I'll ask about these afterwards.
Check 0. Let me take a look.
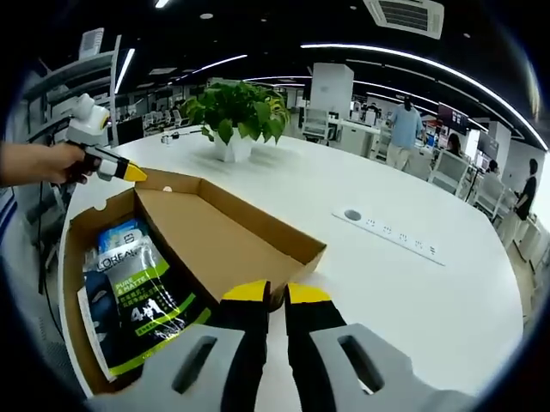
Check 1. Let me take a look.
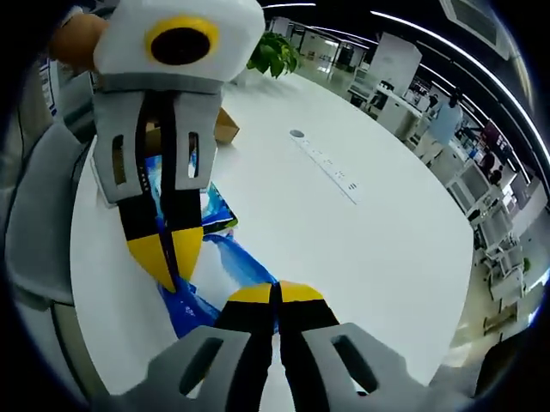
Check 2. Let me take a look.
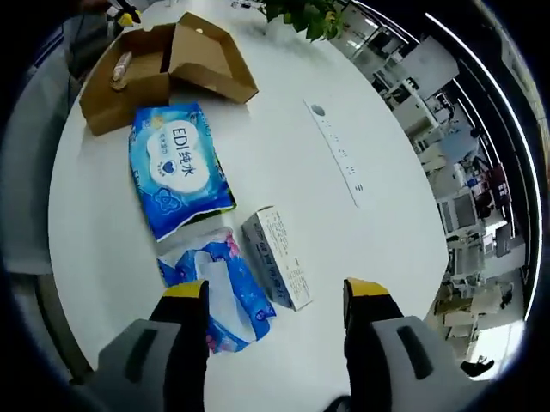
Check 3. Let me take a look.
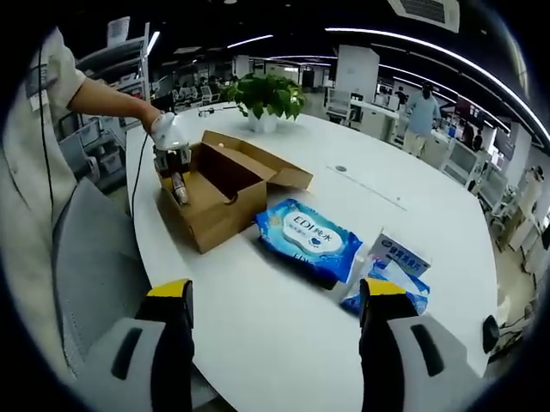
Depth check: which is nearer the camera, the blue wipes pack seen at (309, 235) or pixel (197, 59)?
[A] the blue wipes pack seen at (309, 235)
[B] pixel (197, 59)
A
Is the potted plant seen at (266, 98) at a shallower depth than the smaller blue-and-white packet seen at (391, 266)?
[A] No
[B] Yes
A
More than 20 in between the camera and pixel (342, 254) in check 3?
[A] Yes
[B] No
B
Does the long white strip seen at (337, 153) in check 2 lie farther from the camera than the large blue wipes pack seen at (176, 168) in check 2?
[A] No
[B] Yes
B
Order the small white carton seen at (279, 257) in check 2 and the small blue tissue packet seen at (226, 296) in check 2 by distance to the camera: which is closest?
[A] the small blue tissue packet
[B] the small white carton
A
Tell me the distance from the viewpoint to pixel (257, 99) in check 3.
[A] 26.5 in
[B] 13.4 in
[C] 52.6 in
A
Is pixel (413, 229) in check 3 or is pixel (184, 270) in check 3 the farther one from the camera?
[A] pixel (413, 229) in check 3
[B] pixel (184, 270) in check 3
A
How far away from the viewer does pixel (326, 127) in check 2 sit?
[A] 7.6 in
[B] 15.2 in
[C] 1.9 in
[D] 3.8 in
B
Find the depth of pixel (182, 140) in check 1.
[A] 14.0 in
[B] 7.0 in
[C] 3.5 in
C
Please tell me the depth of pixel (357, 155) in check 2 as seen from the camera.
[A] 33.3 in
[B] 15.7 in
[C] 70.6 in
B
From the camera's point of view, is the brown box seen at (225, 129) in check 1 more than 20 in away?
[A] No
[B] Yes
A
